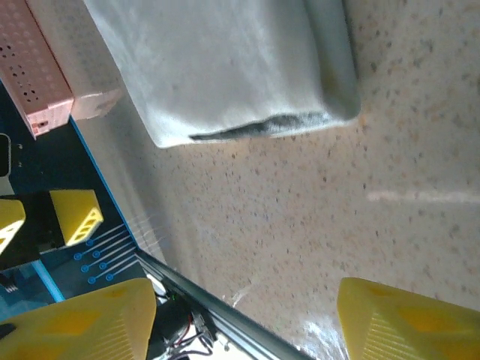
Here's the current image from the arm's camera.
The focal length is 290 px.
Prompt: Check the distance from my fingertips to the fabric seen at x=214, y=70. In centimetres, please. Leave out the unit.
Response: 10.0

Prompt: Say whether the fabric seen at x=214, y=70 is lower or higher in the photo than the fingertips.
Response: higher

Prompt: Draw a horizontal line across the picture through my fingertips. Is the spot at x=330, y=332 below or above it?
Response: below

